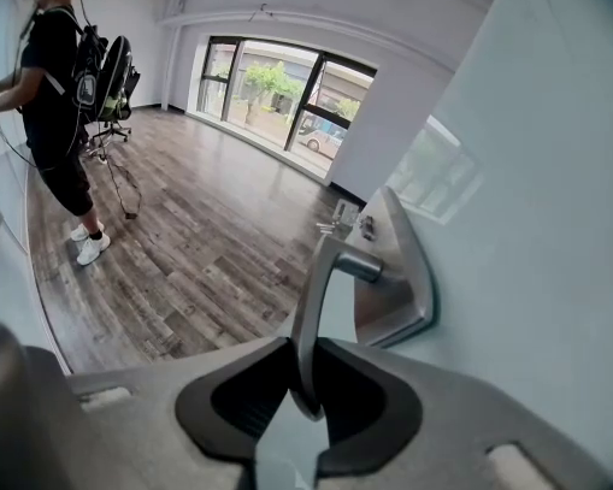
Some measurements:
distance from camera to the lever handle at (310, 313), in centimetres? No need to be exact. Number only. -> 10
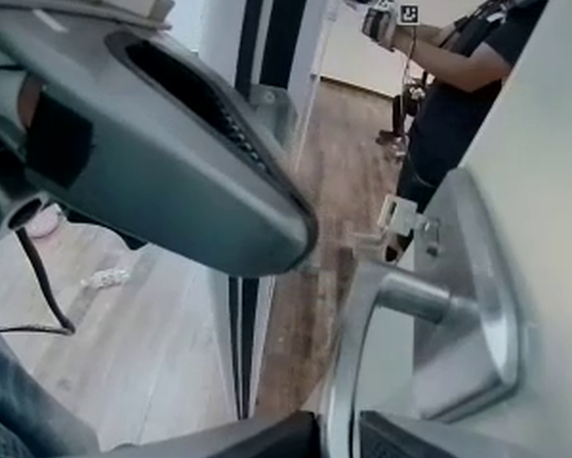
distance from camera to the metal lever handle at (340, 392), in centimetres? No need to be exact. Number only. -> 9
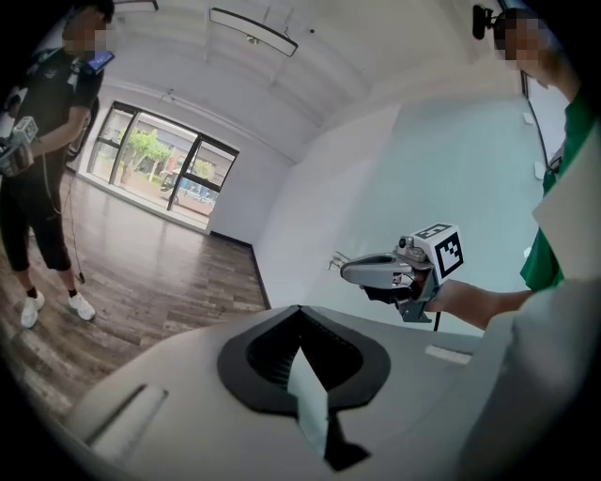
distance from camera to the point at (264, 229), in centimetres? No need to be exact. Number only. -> 267
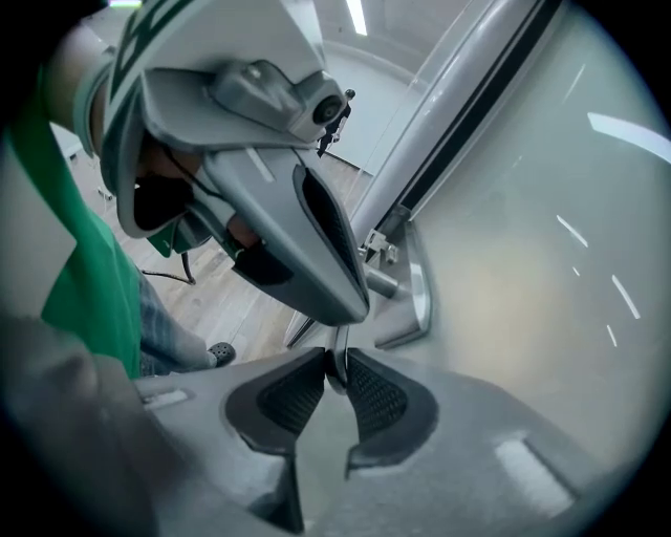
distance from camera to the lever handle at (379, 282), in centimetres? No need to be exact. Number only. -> 17
